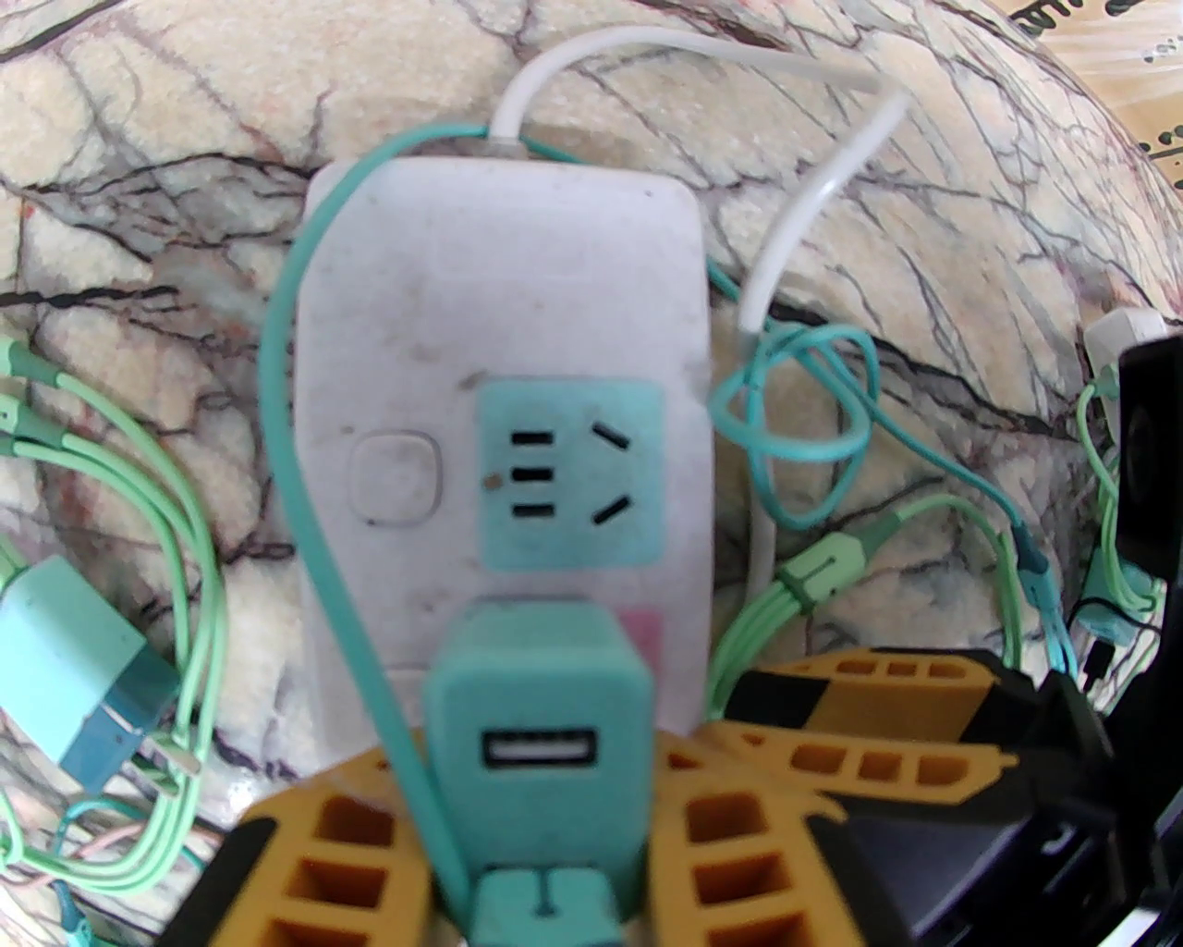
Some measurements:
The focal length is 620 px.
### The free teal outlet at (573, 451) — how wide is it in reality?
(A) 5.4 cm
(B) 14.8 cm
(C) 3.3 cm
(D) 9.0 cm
(C) 3.3 cm

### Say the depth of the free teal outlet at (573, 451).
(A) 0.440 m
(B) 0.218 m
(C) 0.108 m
(C) 0.108 m

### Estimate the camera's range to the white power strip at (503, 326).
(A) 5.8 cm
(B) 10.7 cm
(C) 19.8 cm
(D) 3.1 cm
(B) 10.7 cm

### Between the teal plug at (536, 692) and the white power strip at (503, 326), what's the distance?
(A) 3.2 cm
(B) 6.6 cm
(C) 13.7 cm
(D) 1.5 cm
(B) 6.6 cm

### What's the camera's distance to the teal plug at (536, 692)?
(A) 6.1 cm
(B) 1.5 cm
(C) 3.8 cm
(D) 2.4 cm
(A) 6.1 cm

